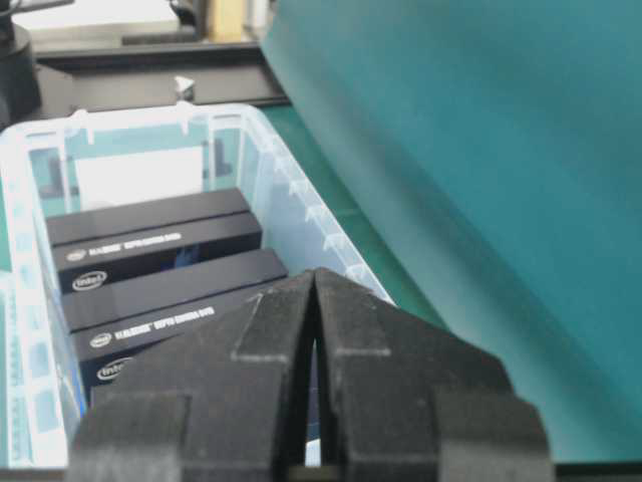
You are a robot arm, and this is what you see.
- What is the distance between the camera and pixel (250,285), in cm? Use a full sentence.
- Along the camera's viewing axis, pixel (250,285) is 44.5 cm out.
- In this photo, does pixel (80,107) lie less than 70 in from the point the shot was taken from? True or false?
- true
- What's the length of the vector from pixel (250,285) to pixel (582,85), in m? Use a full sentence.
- The 3D distance between pixel (250,285) and pixel (582,85) comes to 0.255 m.
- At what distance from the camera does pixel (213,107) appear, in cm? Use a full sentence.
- The distance between the lens and pixel (213,107) is 50.8 cm.
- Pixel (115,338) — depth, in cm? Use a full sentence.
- Relative to the camera, pixel (115,338) sits at a depth of 38.5 cm.
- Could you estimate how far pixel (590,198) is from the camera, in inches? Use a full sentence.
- The distance from the camera to pixel (590,198) is 16.8 in.
